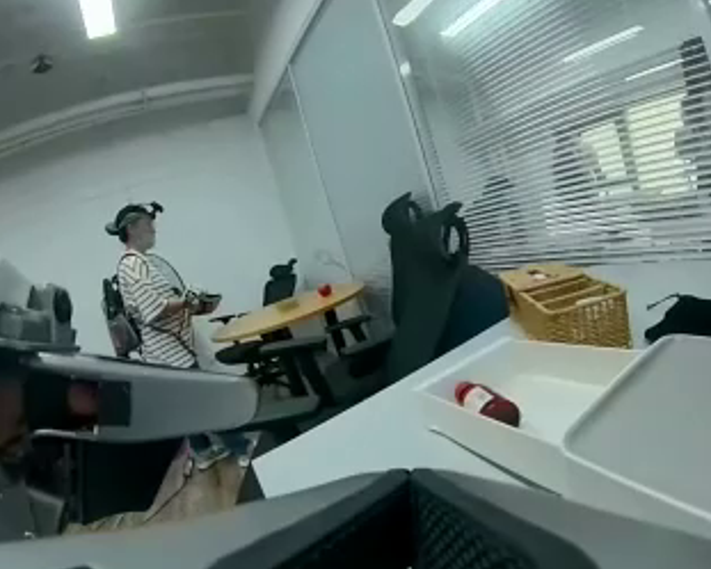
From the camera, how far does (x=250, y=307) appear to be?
10.427ft

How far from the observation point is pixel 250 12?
229.0 cm

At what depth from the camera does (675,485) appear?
0.119m

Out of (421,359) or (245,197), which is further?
(245,197)

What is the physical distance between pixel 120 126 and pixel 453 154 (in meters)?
3.038

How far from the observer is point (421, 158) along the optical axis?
4.457 ft

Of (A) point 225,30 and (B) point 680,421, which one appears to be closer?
(B) point 680,421

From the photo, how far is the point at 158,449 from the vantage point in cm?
15.4

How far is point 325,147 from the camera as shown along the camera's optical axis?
6.861 ft

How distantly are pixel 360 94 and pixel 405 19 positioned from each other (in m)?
0.473

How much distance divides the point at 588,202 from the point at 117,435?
3.503 ft

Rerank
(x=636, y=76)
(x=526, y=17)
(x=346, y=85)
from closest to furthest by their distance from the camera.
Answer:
(x=636, y=76) → (x=526, y=17) → (x=346, y=85)

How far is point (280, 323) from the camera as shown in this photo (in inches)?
69.76

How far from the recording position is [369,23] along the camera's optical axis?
136.3cm

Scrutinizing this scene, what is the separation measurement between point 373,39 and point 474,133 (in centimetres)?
72.2

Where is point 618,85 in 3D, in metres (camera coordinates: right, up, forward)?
(0.634, 0.512, 0.640)

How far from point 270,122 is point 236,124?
50.9 cm

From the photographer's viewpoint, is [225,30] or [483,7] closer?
[483,7]

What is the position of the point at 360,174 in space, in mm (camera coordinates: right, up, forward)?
(15, 598, 1849)

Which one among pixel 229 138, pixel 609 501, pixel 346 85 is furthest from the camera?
pixel 229 138

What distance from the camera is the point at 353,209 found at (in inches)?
80.25

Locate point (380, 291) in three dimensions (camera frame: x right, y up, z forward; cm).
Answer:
(14.9, -4.2, 207.6)

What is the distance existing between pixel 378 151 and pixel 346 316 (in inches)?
50.16
